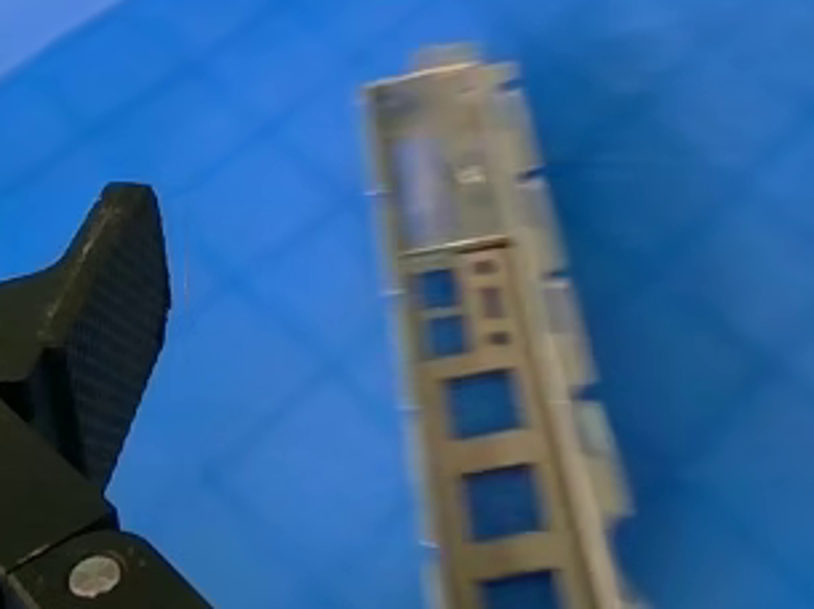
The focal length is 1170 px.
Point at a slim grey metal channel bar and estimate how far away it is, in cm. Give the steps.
Pixel: (521, 479)
Edge pixels: (403, 379), (588, 353)
Apparent size = √((588 - 403)² + (379 - 353)²) = 187 px
Real size ≈ 3.8 cm
Distance from the camera = focal length × real size / apparent size = 1170 × 3.8 / 187 = 23.8 cm
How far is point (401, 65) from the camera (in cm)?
31.4
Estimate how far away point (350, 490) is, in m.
0.24
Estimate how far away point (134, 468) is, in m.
0.25
